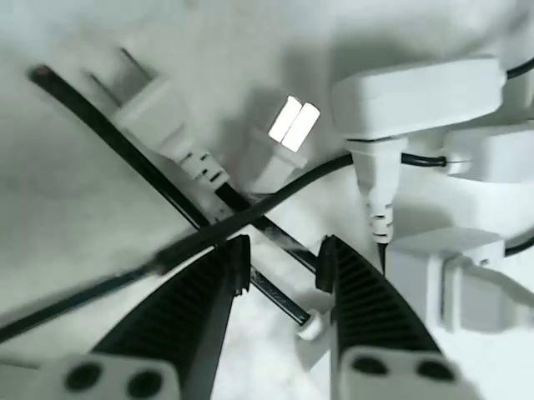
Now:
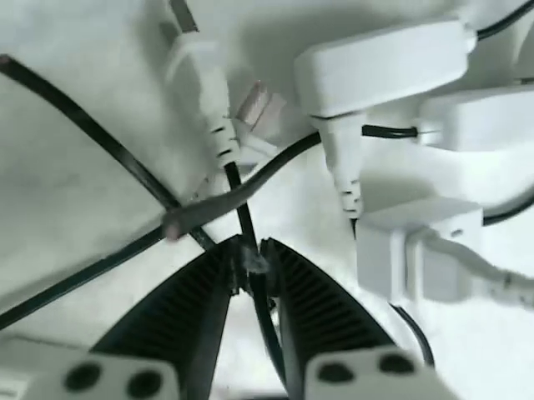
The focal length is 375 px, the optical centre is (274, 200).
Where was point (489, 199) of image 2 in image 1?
[502, 232]
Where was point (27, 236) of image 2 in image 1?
[35, 249]
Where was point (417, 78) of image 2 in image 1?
[457, 109]
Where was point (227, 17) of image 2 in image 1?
[268, 38]
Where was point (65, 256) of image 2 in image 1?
[75, 273]
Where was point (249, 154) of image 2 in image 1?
[280, 174]
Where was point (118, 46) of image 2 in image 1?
[157, 57]
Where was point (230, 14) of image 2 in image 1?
[271, 36]
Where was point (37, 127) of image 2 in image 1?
[62, 132]
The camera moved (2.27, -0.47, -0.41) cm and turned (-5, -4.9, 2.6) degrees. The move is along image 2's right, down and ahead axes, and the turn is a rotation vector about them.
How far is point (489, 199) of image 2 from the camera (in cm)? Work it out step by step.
Same point in image 1: (502, 232)
Lens distortion: small
Without the rotation = (502, 232) rotated by (5, 4.9, -2.6) degrees = (548, 188)
Parallax in x = 548 - 489 = 59 px
Pixels from centre = 548 - 274 = 274 px
Depth = (focal length * move right - pixels from centre * move ahead) / parallax = (375 * 2.27 - 274 * (-0.41)) / 59 = (851.25 - (-112.34)) / 59 = 963.59 / 59 = 16.3 cm
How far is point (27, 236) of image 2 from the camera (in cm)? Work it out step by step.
Same point in image 1: (35, 249)
Lens distortion: small
Without the rotation = (35, 249) rotated by (5, 4.9, -2.6) degrees = (81, 224)
Parallax in x = 81 - 27 = 54 px
Pixels from centre = 81 - 274 = -193 px
Depth = (focal length * move right - pixels from centre * move ahead) / parallax = (375 * 2.27 - (-193) * (-0.41)) / 54 = (851.25 - 79.13) / 54 = 772.12 / 54 = 14.3 cm
